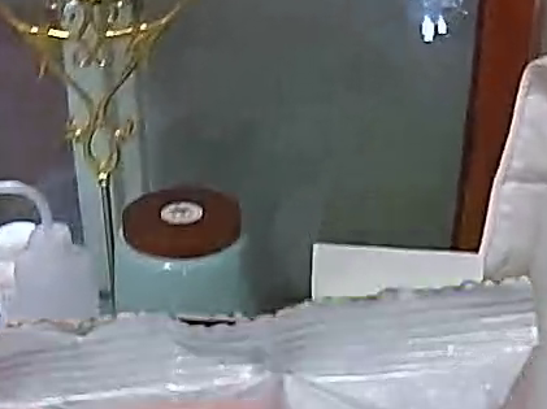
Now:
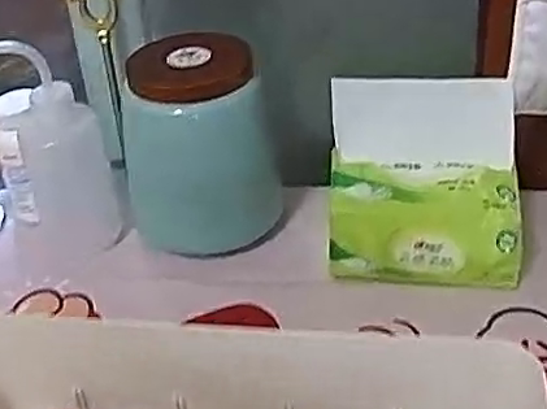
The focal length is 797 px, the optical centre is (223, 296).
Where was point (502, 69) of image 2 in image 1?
[476, 238]
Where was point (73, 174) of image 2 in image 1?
[64, 310]
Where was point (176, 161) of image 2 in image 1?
[161, 309]
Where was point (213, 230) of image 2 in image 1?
hidden
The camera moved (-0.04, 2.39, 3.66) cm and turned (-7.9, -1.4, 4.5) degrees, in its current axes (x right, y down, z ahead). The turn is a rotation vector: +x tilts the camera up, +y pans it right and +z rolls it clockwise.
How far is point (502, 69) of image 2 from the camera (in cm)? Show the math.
In image 1: (476, 238)
Lens distortion: too large to triangulate
Estimated depth: about 55.4 cm
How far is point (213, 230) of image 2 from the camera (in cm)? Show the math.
In image 1: hidden, so can't triangulate
Estimated depth: about 55.4 cm
